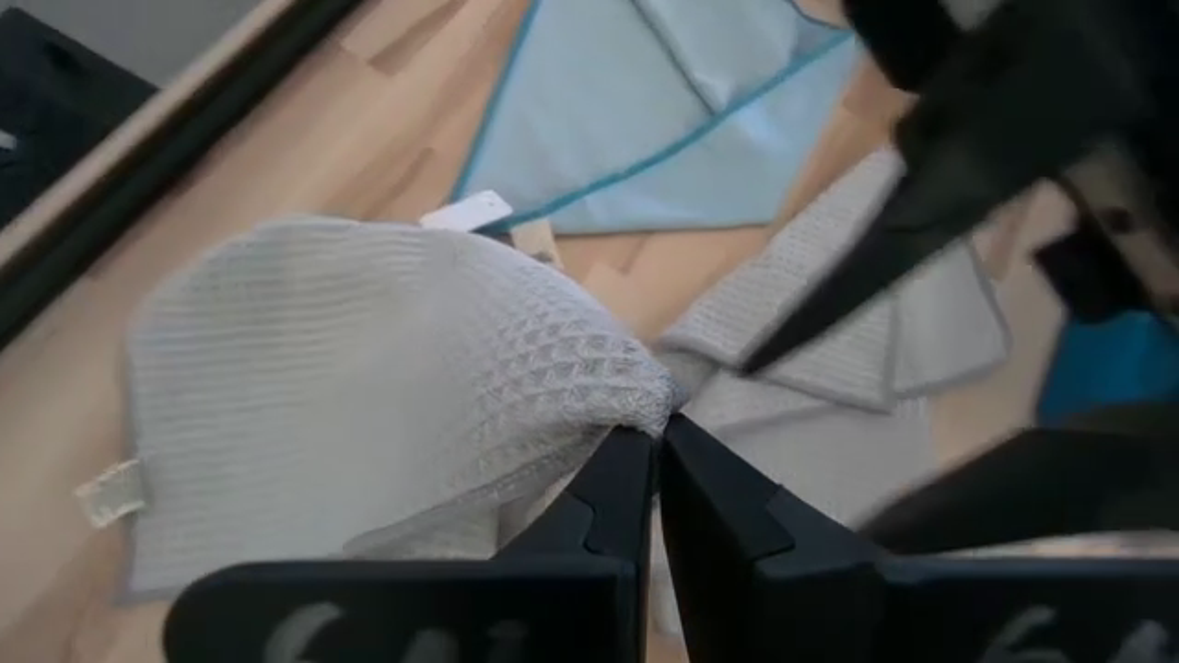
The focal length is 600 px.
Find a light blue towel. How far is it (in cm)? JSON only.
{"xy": [665, 100], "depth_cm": 42.6}
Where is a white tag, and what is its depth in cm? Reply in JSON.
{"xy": [113, 498], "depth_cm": 28.9}
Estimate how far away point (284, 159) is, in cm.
35.8
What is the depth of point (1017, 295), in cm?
44.9
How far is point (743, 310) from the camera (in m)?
0.393
